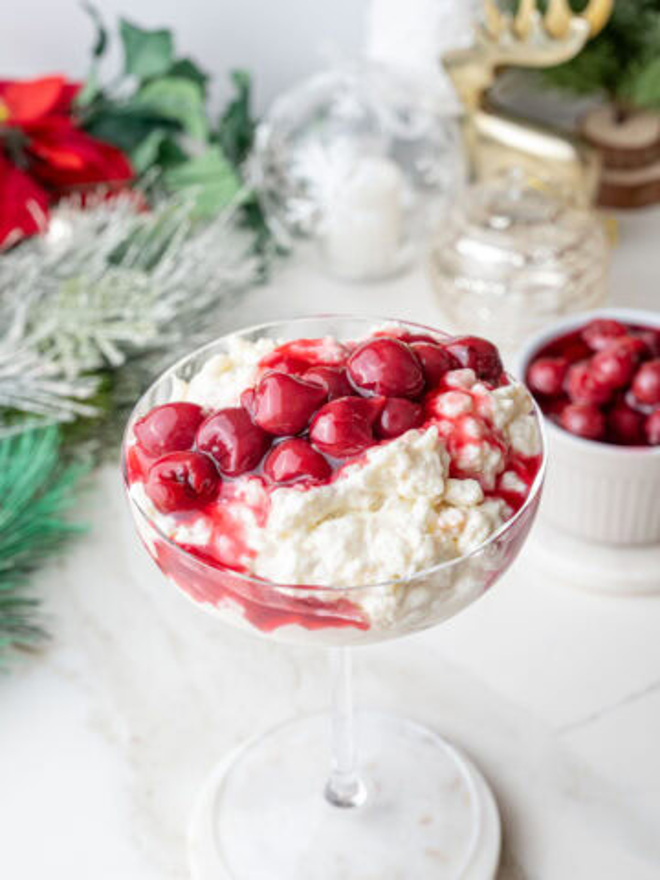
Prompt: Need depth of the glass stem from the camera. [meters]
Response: 0.479 m

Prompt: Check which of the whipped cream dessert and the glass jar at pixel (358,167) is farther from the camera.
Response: the glass jar

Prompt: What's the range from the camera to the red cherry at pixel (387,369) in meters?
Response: 0.423 m

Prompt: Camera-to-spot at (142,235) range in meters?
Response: 0.635 m

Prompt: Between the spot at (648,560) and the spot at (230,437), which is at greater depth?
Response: the spot at (648,560)

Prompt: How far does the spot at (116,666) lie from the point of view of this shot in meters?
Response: 0.520 m

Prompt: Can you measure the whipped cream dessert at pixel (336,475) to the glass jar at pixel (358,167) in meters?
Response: 0.276 m

